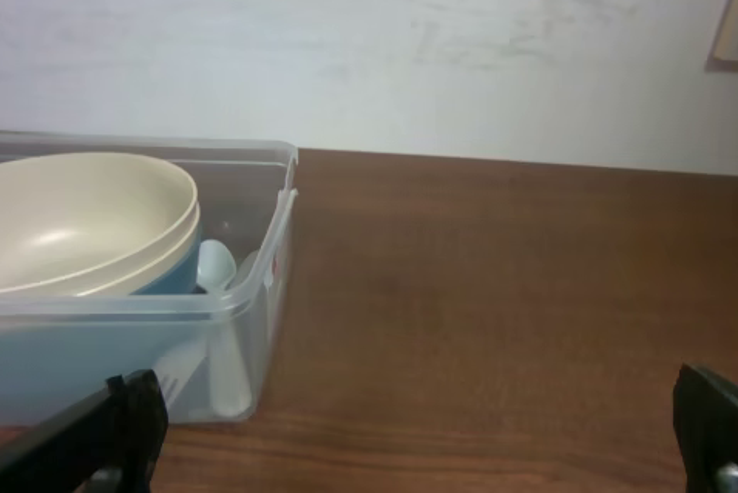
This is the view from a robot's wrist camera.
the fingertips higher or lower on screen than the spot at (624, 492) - higher
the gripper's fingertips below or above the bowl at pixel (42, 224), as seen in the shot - below
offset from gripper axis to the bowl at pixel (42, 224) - 0.27m left / 0.09m down
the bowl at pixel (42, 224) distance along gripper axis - 0.25m
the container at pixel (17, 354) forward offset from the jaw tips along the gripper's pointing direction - 0.11m
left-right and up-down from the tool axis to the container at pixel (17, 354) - 0.18m left / 0.09m down
